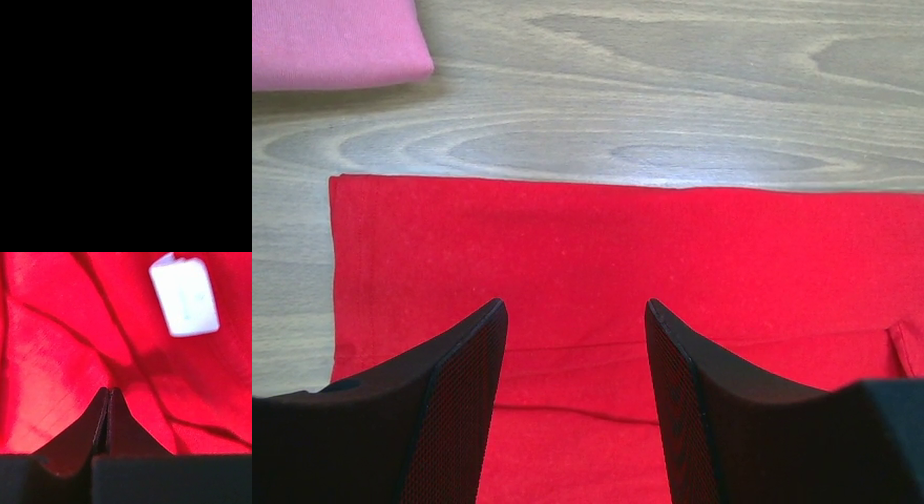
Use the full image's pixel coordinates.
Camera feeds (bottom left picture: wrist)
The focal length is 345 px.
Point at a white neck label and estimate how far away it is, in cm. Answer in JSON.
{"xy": [185, 296], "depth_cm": 11.6}
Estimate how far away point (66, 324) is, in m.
0.146
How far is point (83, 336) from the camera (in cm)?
14.8
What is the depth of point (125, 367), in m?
0.152
